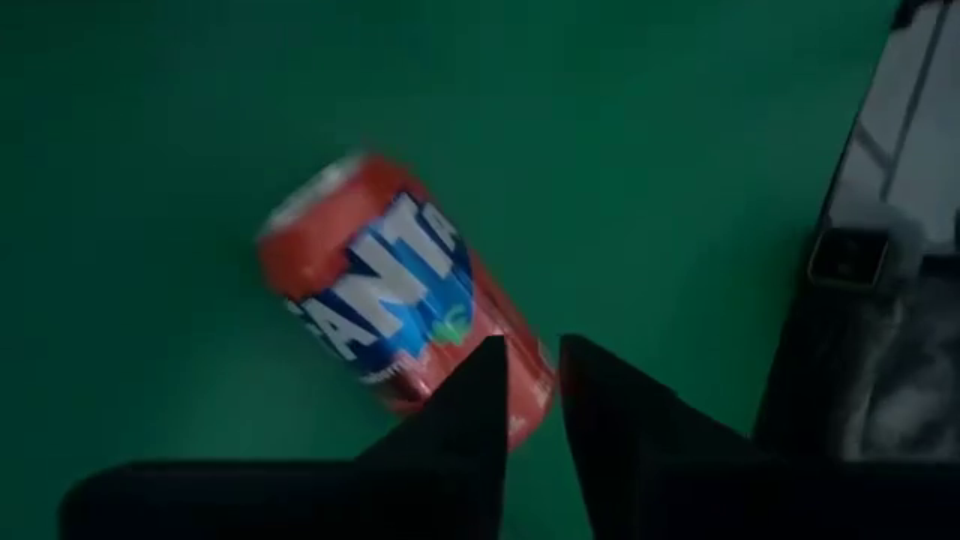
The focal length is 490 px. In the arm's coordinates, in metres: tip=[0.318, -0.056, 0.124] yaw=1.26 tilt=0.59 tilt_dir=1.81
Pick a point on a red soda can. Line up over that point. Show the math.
Red soda can: at (375, 270)
Going straight down, the gripper lands at: (429, 326)
Gap right in the picture ≈ -0.018 m
Gap up in the picture ≈ 0.019 m
Picture right, in the arm's axes = (cos(yaw), sin(yaw)) = (cos(1.26), sin(1.26)) = (0.306, 0.952)
Picture up, in the arm's axes = (-sin(yaw), cos(yaw)) = (-0.952, 0.306)
Move = gap right * picture right + gap up * picture up = -0.018 * (0.306, 0.952) + 0.019 * (-0.952, 0.306) = (-0.024, -0.011) m
Goal = tip + move = (0.318, -0.056) + (-0.024, -0.011) = (0.294, -0.067) m
Distance to move = sqrt((-0.024)^2 + (-0.011)^2) = 0.026 m
Already lined up (within 0.02 m)? 0.026 >= 0.02, so no
